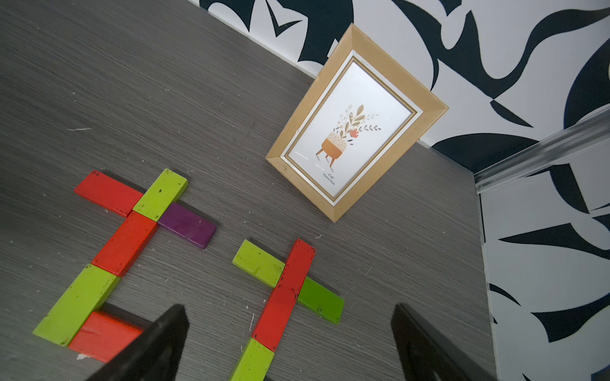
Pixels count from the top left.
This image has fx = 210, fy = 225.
> Does the lime foot block at (87, 292) surpass 2 centimetres in width? Yes or no?
Yes
> Could you figure out which of the purple block at (179, 220) and the red stem block at (105, 335) is farther away?
The purple block
> Distance from the red stem block at (105, 335) to the purple block at (179, 220)? (Unit: centimetres) Write numbers in words.
Eleven centimetres
